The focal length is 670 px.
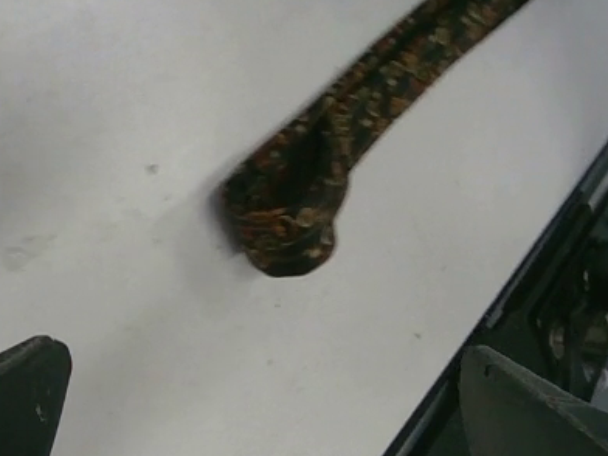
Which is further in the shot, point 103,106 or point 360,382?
point 360,382

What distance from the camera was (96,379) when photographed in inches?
10.69

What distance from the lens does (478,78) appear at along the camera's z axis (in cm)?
47.9

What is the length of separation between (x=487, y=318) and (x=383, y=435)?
0.132 m

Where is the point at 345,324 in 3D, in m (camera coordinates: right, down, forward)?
(0.023, 0.055, 0.378)

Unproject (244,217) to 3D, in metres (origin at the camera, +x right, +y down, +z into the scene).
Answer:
(-0.028, -0.004, 0.312)

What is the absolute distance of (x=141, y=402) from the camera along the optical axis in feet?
0.938

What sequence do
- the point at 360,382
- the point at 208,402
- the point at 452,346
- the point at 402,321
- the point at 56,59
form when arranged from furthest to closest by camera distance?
the point at 452,346 > the point at 402,321 > the point at 360,382 > the point at 208,402 > the point at 56,59

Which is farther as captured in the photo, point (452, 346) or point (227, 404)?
point (452, 346)

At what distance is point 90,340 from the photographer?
0.888 ft

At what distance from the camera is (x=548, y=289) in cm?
53.9

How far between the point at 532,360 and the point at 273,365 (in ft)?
0.878

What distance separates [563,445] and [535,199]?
471mm

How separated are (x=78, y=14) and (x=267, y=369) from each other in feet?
0.607

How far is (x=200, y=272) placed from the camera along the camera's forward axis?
0.310 metres

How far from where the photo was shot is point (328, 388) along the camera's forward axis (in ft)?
1.207

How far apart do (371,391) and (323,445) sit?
0.047 meters

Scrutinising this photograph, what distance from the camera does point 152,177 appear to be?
294 millimetres

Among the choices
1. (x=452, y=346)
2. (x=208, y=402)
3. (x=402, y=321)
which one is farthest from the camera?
(x=452, y=346)

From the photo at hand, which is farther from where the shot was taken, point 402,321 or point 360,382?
point 402,321

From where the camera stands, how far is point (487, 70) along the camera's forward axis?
486 millimetres

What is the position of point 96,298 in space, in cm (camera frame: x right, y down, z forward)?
(-8.6, 2.9, 27.4)
